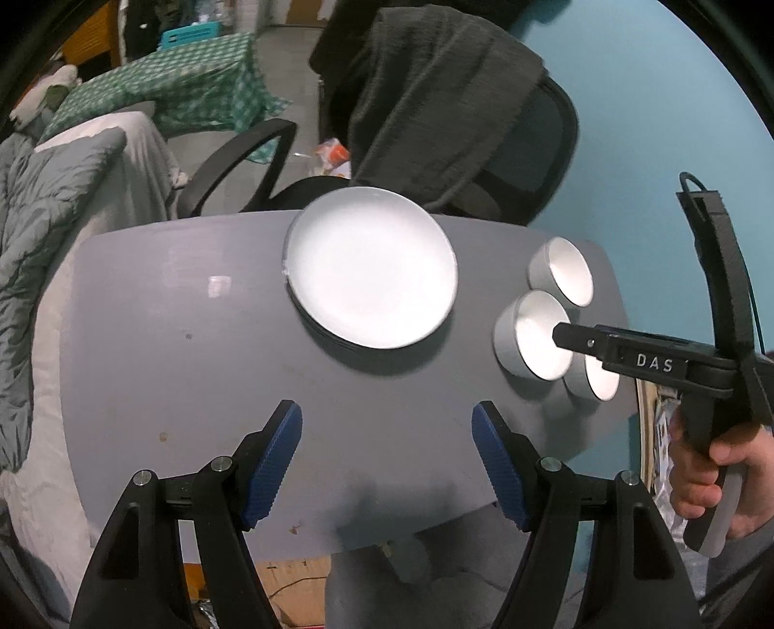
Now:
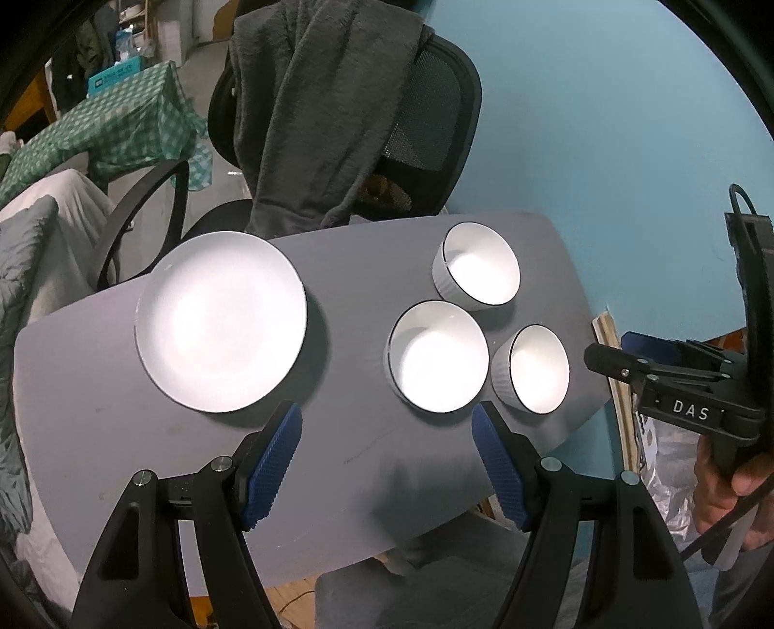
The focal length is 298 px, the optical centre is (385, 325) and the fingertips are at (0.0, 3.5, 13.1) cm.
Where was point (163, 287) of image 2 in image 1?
[313, 223]
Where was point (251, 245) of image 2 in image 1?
[408, 209]
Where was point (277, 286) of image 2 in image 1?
[430, 253]
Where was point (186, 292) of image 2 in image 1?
[335, 235]
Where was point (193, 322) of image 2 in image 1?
[337, 265]
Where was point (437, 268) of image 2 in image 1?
[535, 267]
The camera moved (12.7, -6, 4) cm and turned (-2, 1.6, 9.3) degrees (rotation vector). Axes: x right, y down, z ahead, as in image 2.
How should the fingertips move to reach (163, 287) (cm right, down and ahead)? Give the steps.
Same point in image 1: (313, 223)
Lens distortion: too large to triangulate
Estimated depth ≈ 23.5 cm
Right of the camera ≈ -22.2 cm
Down from the camera ≈ -3.8 cm
From the fingertips = (right, down, depth) − fingertips = (-22.2, -3.8, 23.5) − (0.0, 3.5, 13.1) = (-22.2, -7.3, 10.4) cm
If I closed now, would that point be between the fingertips? no
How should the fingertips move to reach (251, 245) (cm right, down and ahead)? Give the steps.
Same point in image 1: (408, 209)
Lens distortion: too large to triangulate
Estimated depth ≈ 26.2 cm
Right of the camera ≈ -13.1 cm
Down from the camera ≈ -7.8 cm
From the fingertips = (right, down, depth) − fingertips = (-13.1, -7.8, 26.2) − (0.0, 3.5, 13.1) = (-13.1, -11.3, 13.1) cm
If I closed now, would that point be between the fingertips? no
